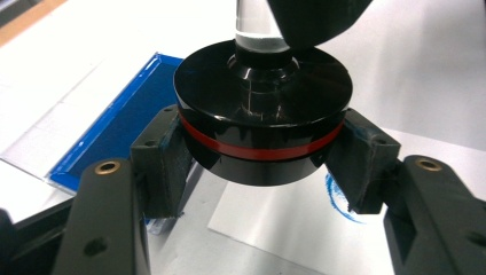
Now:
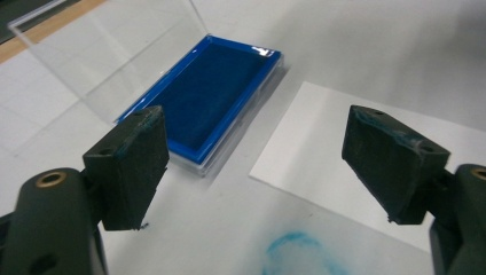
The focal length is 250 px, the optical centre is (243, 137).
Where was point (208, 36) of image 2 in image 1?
[156, 54]
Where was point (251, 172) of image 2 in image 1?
[210, 223]
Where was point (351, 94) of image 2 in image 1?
hidden
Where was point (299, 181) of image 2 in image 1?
[266, 230]
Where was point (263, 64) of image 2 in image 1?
hidden
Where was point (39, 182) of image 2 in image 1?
on the gripper
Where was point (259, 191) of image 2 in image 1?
[220, 248]
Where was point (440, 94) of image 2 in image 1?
[417, 104]
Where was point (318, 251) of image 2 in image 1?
out of view
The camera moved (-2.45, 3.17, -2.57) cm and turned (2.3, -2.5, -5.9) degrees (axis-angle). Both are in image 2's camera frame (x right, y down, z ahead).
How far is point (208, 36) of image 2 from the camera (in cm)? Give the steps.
Same point in image 1: (156, 54)
Lens distortion: small
Corrected for the turn = (156, 54) rotated by (-2.3, 2.5, 5.9) degrees = (177, 58)
Parallax in x = 177 − 208 = -31 px
Pixels from centre = 177 − 243 = -66 px
Depth = (focal length × move right − pixels from centre × move ahead) / parallax = (250 × (-2.45) − (-66) × (-2.57)) / (-31) = (-612.5 − 169.62) / (-31) = -782.12 / (-31) = 25.2 cm
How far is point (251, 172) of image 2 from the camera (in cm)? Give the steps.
Same point in image 1: (210, 223)
Lens distortion: small
Corrected for the turn = (210, 223) rotated by (-2.3, 2.5, 5.9) degrees = (211, 231)
Parallax in y = 231 − 172 = 59 px
Pixels from centre = 231 − 137 = 94 px
Depth = (focal length × move down − pixels from centre × move ahead) / parallax = (250 × 3.17 − 94 × (-2.57)) / 59 = (792.5 − (-241.58)) / 59 = 1034.08 / 59 = 17.5 cm
